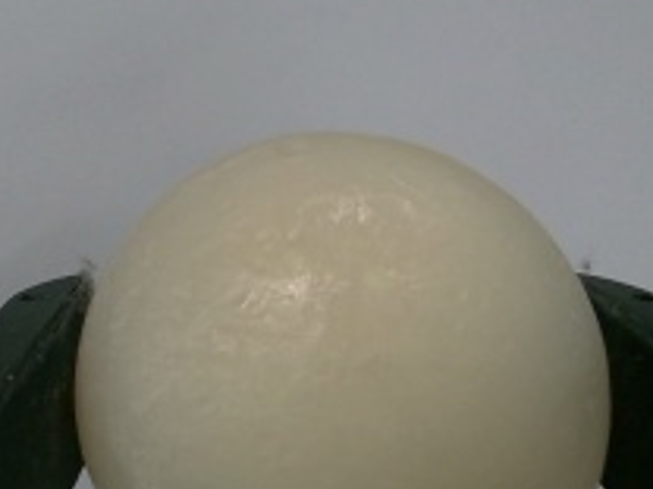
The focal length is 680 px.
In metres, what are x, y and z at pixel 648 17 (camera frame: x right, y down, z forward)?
(0.093, -0.066, 0.213)

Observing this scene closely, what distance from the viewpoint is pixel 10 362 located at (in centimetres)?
7.0

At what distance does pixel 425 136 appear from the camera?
0.19 metres

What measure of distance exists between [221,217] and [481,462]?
0.04 m

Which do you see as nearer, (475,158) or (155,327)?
(155,327)

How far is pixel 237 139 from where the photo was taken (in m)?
0.18

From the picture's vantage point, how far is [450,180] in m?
0.09

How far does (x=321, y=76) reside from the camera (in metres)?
0.19

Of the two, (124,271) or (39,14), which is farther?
(39,14)

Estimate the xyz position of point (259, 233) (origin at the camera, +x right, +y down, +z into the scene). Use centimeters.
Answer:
(-0.8, -0.1, 7.7)

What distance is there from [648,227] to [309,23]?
0.351 ft

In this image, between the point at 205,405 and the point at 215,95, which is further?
the point at 215,95

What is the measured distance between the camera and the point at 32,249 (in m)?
0.16

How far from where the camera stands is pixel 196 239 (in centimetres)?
7.8

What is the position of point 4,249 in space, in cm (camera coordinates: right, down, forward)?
(-8.0, 0.1, 16.1)

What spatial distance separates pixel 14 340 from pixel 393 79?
0.471ft

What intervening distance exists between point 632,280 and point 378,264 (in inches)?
4.75

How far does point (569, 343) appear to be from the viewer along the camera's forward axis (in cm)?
8.1

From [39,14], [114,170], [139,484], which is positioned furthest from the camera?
[39,14]

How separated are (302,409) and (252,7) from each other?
0.520 feet

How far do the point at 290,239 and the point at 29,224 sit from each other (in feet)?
0.37

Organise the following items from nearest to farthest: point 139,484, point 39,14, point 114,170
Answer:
point 139,484 < point 114,170 < point 39,14

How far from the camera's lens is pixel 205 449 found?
0.07m
